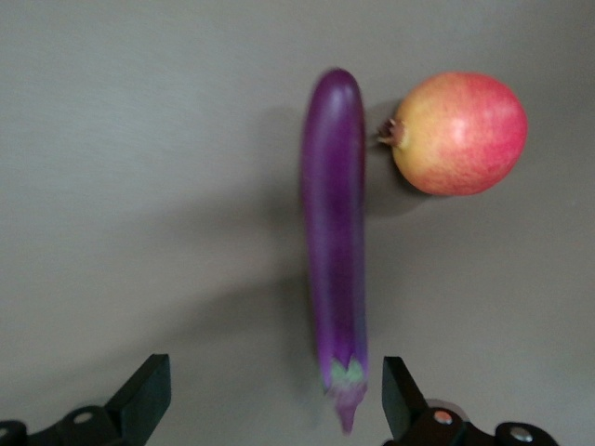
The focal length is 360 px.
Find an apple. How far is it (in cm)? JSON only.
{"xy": [456, 132], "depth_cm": 20.4}
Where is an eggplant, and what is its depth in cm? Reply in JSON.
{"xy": [335, 241], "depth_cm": 22.4}
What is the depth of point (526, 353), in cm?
32.8
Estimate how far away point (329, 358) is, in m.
0.247
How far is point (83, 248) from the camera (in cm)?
23.0
